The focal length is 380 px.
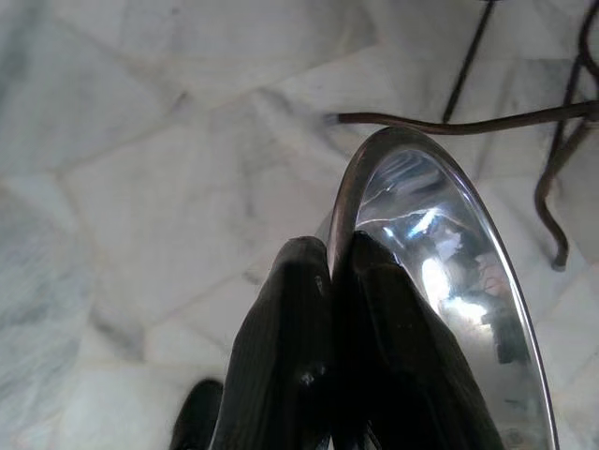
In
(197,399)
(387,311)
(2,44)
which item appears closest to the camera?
(387,311)

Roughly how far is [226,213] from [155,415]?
36.3cm

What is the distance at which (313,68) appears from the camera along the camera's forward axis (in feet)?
2.83

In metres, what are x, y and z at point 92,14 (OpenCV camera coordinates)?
(-0.463, -0.460, 0.826)

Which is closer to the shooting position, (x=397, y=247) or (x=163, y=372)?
(x=397, y=247)

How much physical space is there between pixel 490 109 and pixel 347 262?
1.03m

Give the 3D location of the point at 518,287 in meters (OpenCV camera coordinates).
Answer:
(0.116, 0.034, 0.203)

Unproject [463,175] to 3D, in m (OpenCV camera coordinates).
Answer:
(0.078, -0.024, 0.183)

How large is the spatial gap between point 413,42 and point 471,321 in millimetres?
914

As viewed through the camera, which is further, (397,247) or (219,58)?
(219,58)

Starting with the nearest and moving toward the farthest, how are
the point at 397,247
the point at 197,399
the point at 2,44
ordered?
the point at 397,247
the point at 197,399
the point at 2,44

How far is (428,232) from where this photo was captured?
19.1 centimetres

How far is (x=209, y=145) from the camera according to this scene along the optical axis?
766 mm

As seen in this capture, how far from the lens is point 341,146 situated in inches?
32.78

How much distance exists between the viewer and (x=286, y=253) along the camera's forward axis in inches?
3.20

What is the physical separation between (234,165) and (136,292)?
0.30 m

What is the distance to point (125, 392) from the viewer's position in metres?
0.61

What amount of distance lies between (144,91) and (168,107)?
65 millimetres

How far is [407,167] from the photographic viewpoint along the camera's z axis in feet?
0.52

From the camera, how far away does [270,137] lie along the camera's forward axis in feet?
2.63

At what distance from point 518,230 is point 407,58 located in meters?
0.49

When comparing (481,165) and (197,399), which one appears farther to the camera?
(481,165)

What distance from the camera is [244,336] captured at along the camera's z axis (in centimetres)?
6.5
